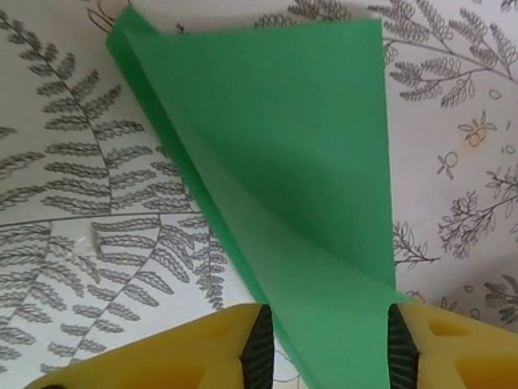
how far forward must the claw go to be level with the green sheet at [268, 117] 6.0 cm
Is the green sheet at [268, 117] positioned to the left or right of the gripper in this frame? Left
